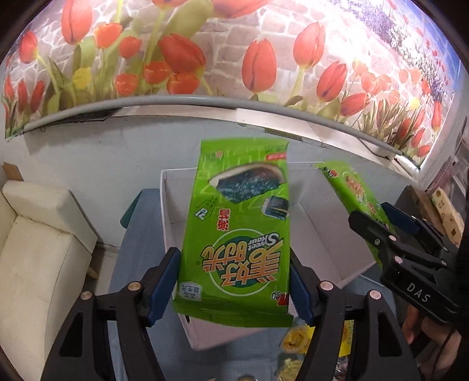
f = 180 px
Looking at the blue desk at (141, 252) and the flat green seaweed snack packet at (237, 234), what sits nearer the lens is the flat green seaweed snack packet.
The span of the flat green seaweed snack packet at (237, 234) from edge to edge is 0.067 metres.
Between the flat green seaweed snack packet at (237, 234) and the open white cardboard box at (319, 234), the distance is 0.295 metres.
